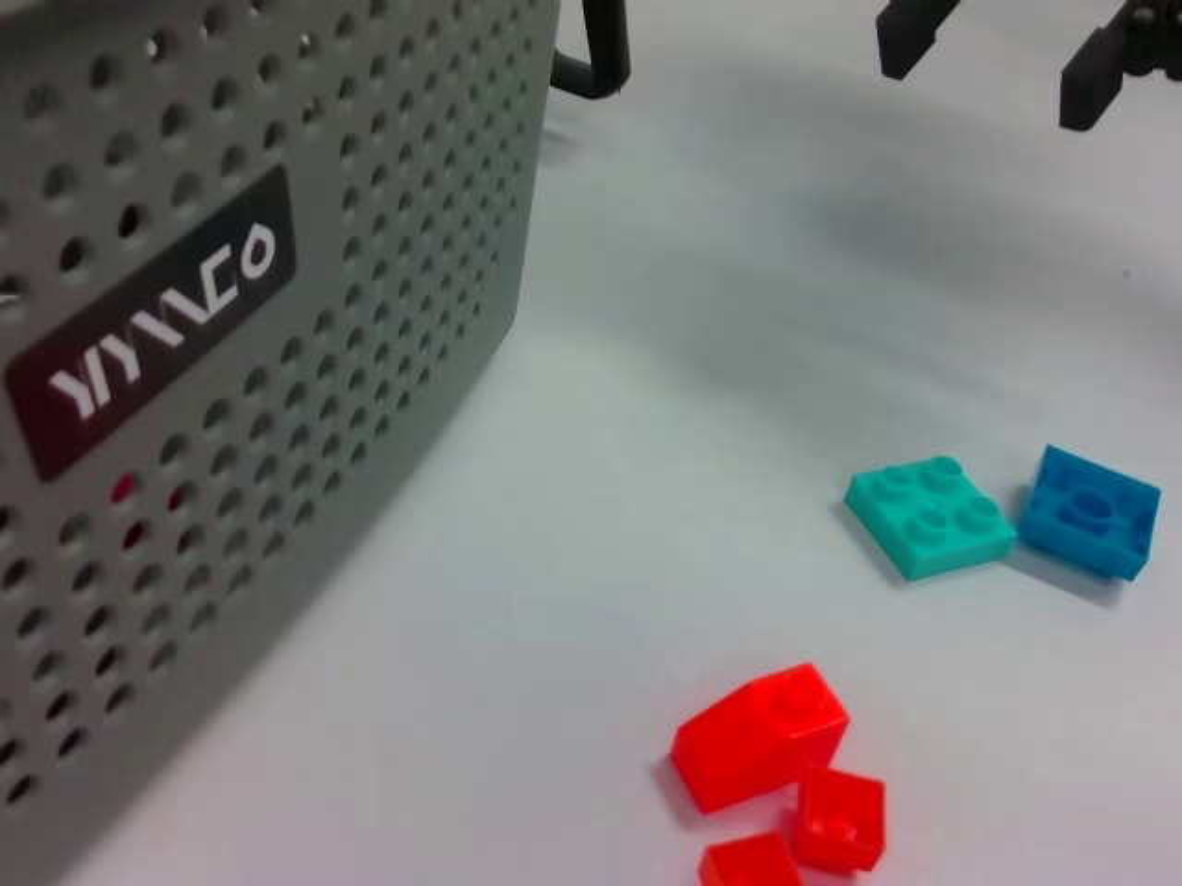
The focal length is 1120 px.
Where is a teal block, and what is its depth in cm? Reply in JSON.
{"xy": [931, 514], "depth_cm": 29.1}
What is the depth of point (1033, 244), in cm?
42.6
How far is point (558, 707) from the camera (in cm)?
24.6
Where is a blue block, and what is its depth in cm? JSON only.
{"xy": [1094, 510], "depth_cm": 30.3}
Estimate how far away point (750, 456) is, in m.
0.32
